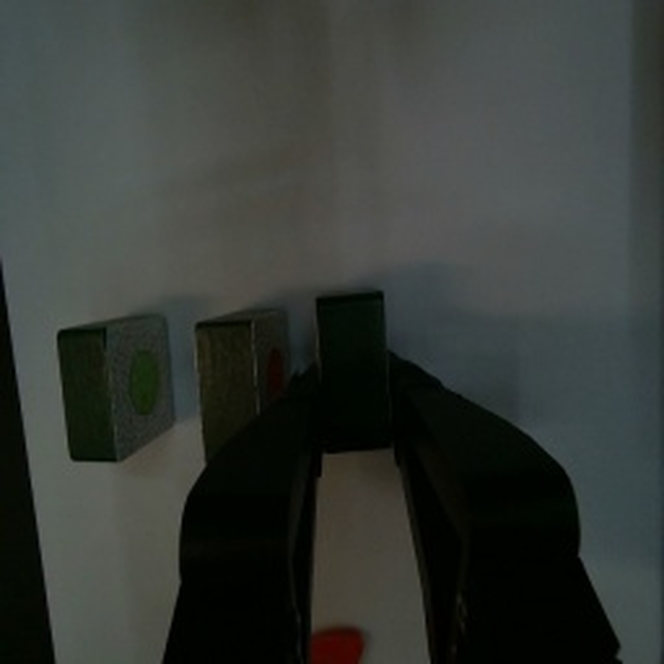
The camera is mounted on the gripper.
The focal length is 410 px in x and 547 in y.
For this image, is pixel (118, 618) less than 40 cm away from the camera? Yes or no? yes
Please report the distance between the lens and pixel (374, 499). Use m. roughly 0.161 m
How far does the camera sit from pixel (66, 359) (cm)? roughly 13.7 cm
